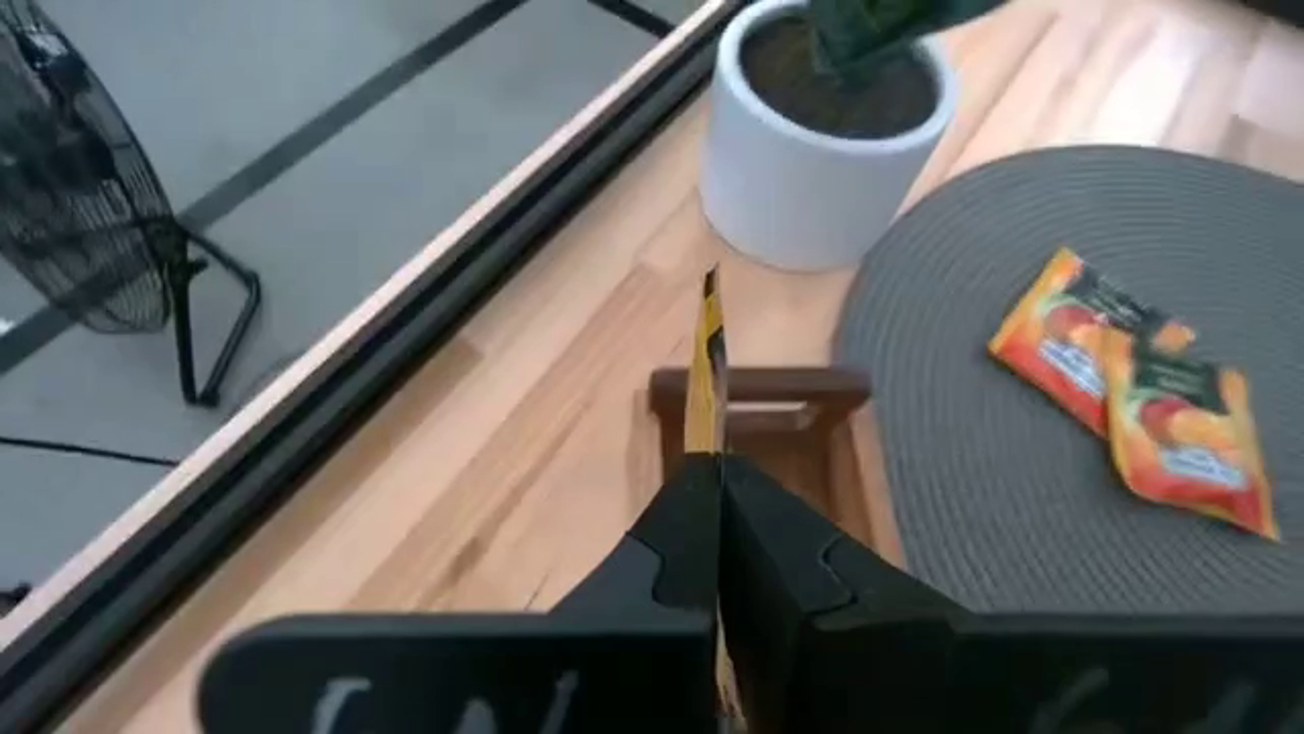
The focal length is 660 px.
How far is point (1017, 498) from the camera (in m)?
0.256
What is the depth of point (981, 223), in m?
0.322
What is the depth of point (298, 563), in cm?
22.7
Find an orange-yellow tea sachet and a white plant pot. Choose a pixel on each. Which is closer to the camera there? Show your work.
Orange-yellow tea sachet: at (1048, 345), depth ≈ 28.4 cm
White plant pot: at (803, 186), depth ≈ 25.6 cm
Comparison: 25.6 < 28.4
Answer: white plant pot
